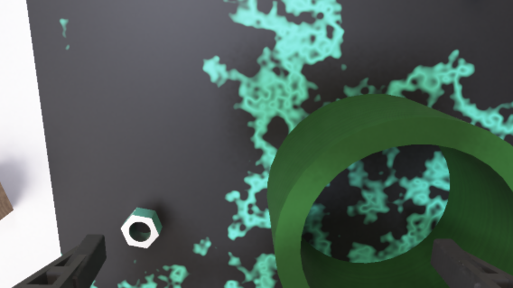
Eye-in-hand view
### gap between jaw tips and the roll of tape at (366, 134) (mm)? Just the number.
50

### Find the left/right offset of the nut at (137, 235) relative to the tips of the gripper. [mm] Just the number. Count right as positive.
-59

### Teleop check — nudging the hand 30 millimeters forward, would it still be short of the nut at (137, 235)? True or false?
True.

